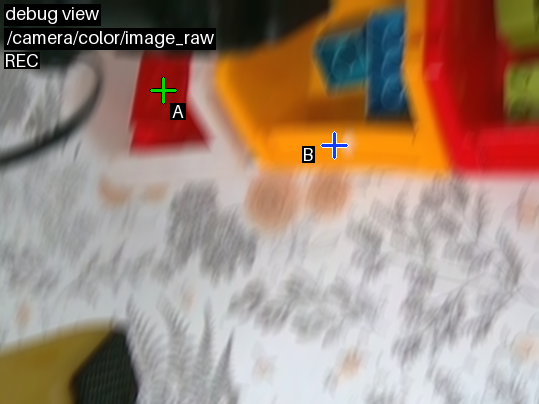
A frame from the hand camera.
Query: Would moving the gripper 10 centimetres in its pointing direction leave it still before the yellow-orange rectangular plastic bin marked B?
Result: yes
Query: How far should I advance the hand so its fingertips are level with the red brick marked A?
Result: ~30.0 centimetres
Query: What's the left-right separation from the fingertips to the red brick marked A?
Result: left by 11.3 centimetres
